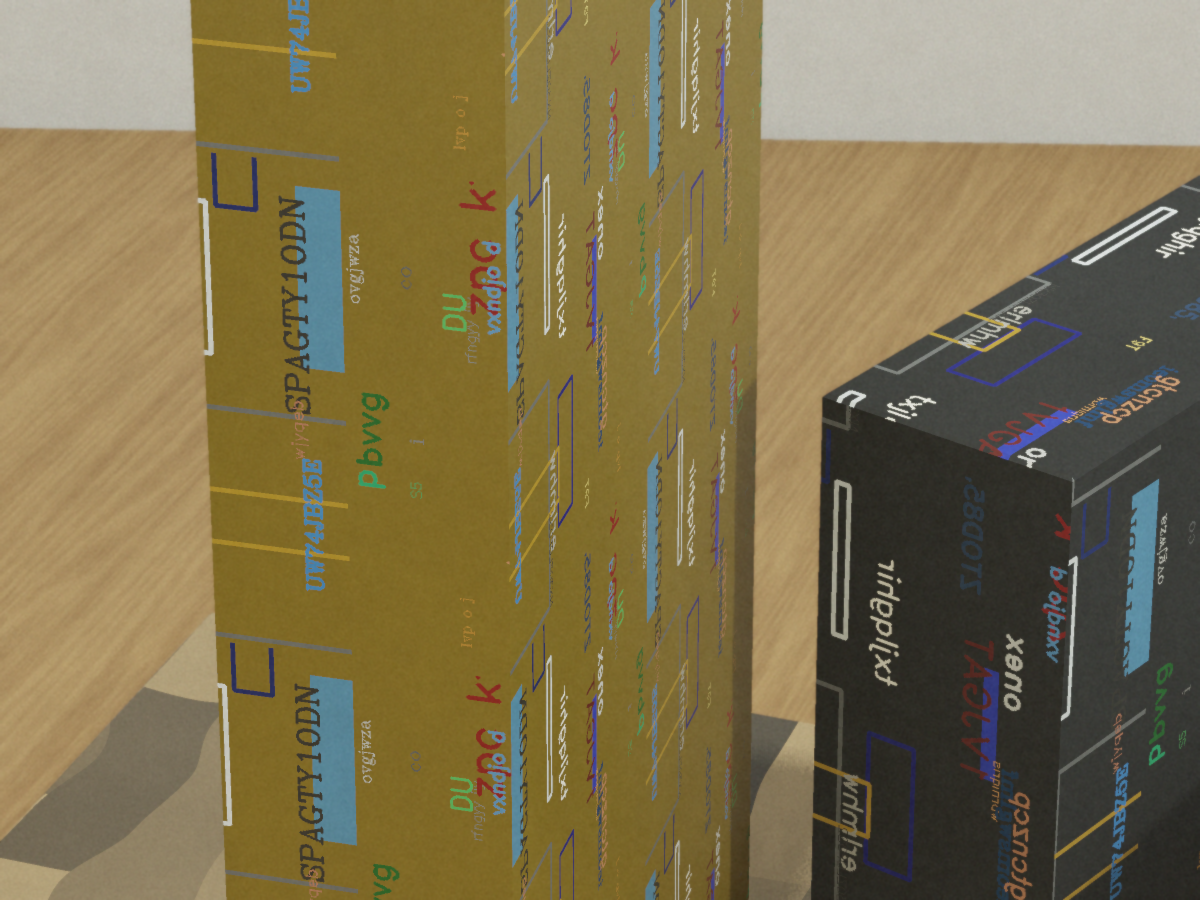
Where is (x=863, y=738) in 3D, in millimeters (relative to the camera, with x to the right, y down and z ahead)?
(56, 61, 1050)

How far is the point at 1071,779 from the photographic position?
1024mm

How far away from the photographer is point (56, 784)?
1.17 metres

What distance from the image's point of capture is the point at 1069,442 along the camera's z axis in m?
1.00

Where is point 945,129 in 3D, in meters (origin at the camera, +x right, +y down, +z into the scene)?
(0.245, -0.228, 3.499)

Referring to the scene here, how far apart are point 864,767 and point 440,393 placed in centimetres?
22.2

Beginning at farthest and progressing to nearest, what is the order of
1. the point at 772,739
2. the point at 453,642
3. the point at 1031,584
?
the point at 772,739 > the point at 1031,584 > the point at 453,642

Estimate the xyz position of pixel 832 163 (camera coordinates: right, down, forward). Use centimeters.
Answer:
(16.4, -20.2, 346.8)

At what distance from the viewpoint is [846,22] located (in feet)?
11.37

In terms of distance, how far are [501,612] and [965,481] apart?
0.16m

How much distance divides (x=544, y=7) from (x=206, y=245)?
0.07m

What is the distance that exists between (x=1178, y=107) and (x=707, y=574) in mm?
2494

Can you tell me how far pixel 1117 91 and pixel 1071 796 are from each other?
98.05 inches

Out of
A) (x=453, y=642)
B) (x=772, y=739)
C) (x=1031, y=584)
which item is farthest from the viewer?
(x=772, y=739)

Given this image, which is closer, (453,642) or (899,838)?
(453,642)

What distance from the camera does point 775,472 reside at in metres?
3.04

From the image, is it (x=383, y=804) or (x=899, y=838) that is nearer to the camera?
(x=383, y=804)

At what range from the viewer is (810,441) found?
3.08m

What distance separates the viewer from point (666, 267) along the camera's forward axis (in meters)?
0.96

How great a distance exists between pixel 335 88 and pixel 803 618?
2.05 meters

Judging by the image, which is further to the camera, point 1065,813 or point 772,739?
point 772,739

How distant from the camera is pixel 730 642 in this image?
1.07 metres

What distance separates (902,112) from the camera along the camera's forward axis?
137.55 inches
